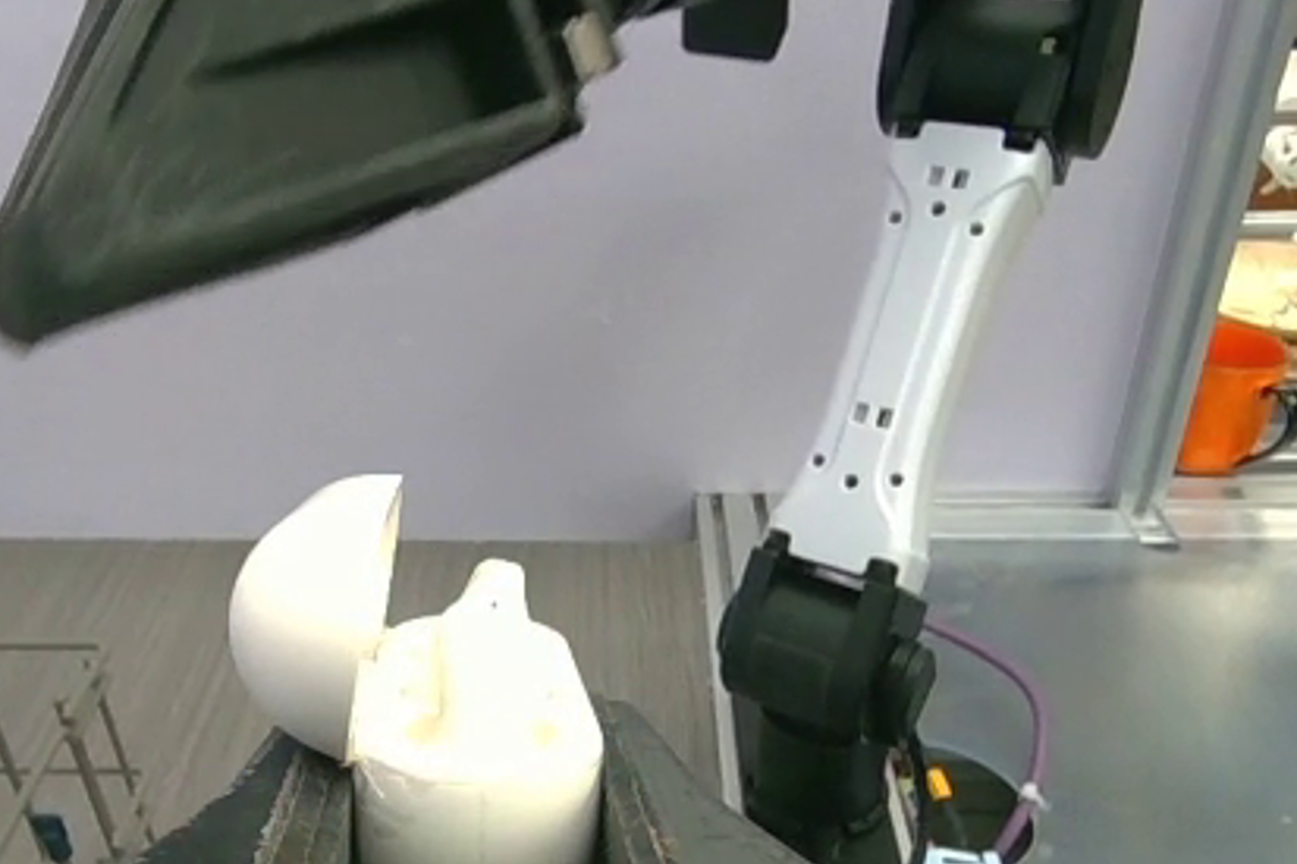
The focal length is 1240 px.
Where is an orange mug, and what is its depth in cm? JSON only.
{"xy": [1242, 375], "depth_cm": 81.8}
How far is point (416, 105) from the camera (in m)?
0.186
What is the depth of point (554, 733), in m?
0.112
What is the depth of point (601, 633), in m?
0.749
